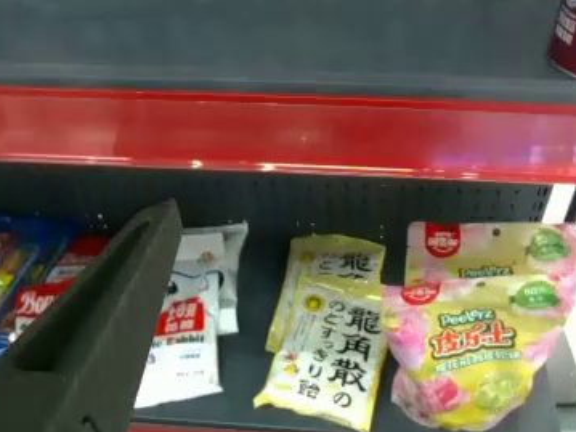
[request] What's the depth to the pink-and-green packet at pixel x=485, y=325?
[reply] 47.8 centimetres
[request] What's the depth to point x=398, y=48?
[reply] 30.1 centimetres
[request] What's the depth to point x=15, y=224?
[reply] 81.1 centimetres
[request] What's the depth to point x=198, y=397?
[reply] 61.3 centimetres
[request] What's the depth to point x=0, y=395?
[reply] 7.6 centimetres
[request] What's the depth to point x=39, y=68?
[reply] 30.7 centimetres
